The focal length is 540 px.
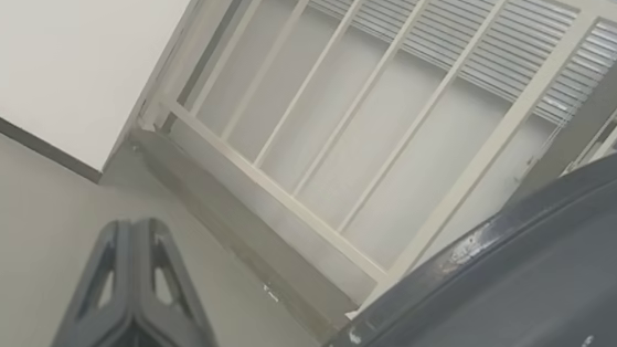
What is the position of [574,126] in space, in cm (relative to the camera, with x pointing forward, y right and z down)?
(122.4, 50.3, -9.5)

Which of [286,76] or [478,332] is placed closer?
[478,332]

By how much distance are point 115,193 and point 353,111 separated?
0.631 metres

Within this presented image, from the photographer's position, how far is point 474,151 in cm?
127.8

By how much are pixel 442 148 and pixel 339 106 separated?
0.831ft

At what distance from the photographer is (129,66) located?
1.322m

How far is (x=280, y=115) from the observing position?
146.3cm

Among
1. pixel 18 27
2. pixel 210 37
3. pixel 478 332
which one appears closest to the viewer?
pixel 478 332

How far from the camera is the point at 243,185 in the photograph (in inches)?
58.99

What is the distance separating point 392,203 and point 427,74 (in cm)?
30.4

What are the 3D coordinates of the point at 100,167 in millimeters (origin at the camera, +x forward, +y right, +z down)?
(1341, -533, -9)

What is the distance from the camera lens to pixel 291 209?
55.27 inches

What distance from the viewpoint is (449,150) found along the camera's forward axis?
4.253 ft

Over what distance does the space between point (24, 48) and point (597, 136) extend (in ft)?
4.140

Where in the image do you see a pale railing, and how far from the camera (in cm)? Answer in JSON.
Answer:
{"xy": [383, 116], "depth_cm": 135.7}

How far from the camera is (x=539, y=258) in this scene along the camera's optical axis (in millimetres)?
227

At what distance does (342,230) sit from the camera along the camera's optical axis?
136.0 cm

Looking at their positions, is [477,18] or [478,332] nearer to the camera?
[478,332]
